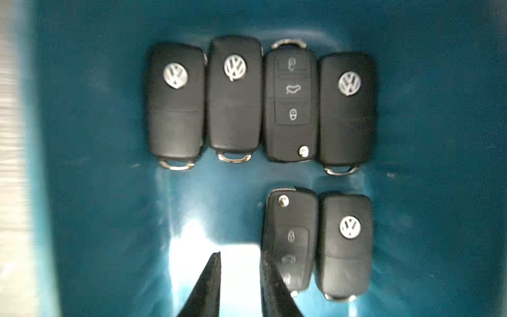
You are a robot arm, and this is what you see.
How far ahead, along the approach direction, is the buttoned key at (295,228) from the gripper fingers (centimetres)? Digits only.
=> 0.8
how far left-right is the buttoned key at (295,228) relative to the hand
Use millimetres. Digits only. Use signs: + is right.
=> +26
